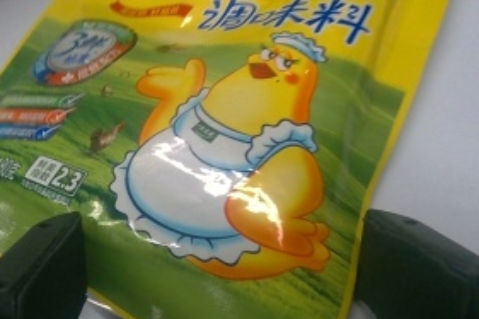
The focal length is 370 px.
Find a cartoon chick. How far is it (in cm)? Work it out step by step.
Location: (217, 183)
Edge pixels: (124, 159), (311, 154)
Apparent size = √((311 - 124)² + (159 - 154)²) = 187 px
Real size ≈ 5.1 cm
Depth = focal length × real size / apparent size = 370 × 5.1 / 187 = 10.1 cm
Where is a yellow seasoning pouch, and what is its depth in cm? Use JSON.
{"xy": [190, 120], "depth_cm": 10.6}
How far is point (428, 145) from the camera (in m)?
0.115
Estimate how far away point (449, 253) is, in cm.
6.6
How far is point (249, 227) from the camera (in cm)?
9.3
